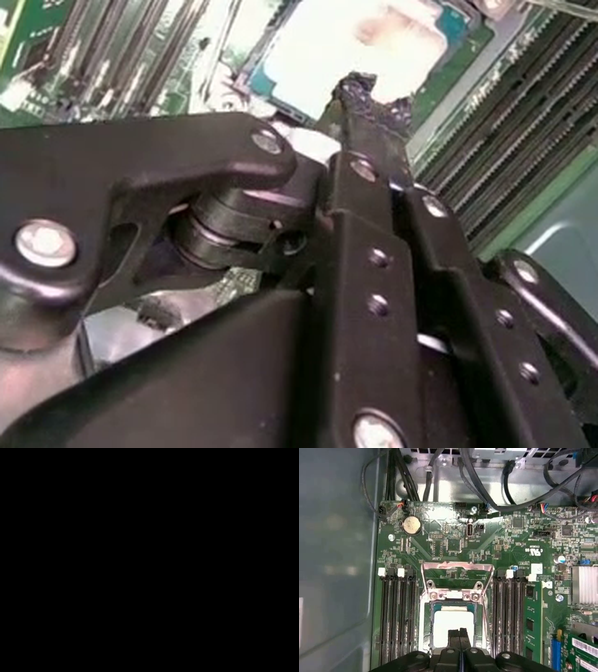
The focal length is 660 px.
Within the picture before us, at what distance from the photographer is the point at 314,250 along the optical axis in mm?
100

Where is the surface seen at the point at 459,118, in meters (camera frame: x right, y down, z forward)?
(0.051, -0.034, 0.206)

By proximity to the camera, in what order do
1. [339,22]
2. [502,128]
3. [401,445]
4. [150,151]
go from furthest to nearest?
[502,128] → [339,22] → [150,151] → [401,445]

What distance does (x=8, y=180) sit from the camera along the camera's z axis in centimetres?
7.5

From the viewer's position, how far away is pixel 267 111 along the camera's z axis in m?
0.204

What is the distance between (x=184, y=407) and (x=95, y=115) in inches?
6.16

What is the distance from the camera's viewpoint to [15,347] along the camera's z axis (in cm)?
7.1

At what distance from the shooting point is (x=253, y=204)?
10.8cm

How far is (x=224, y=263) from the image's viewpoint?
0.367ft

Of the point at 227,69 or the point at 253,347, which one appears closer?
the point at 253,347

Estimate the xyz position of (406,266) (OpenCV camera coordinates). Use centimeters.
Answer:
(1.6, 0.6, 9.6)

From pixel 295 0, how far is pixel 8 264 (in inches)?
5.32

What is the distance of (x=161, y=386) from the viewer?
67 mm

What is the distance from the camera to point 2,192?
73mm

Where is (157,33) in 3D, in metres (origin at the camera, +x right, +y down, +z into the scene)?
(-0.042, -0.057, 0.190)

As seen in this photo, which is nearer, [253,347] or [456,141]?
[253,347]

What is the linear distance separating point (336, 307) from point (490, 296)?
3.2 centimetres

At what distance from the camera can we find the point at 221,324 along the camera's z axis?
7.9cm

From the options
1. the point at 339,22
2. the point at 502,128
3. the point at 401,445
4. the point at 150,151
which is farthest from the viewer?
the point at 502,128

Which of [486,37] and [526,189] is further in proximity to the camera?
[526,189]

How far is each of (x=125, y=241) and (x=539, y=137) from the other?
0.151 meters

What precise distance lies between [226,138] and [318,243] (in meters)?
0.024

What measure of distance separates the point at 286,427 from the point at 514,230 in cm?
17.9
